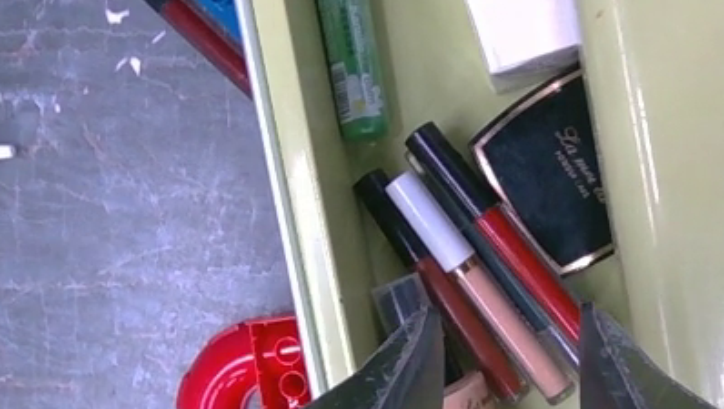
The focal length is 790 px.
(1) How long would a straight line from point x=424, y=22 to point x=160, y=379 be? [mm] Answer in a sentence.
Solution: My estimate is 216 mm.
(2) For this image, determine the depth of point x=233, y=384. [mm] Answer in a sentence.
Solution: That's 384 mm.
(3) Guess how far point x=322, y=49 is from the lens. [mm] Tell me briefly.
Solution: About 303 mm from the camera.
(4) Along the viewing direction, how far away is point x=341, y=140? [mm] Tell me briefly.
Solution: Close to 305 mm.
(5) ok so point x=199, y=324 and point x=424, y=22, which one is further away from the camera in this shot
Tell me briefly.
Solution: Looks like point x=199, y=324.
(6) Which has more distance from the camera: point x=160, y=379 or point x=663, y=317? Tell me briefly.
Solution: Point x=160, y=379, I'd say.
